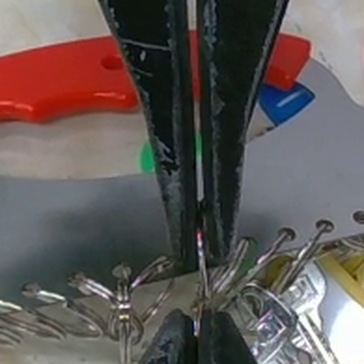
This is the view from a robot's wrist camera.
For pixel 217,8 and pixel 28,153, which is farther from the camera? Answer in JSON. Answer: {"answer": "pixel 28,153"}
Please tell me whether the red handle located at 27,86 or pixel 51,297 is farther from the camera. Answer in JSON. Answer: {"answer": "red handle located at 27,86"}
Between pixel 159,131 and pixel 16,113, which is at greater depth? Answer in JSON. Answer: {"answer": "pixel 16,113"}
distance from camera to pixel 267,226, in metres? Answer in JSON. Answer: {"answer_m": 0.176}
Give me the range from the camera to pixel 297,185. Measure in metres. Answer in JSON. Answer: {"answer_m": 0.182}
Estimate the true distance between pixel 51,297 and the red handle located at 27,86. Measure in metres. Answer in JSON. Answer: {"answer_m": 0.067}
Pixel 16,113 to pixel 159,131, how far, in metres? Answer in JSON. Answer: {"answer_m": 0.078}
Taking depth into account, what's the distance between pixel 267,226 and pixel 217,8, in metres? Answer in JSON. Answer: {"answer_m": 0.069}
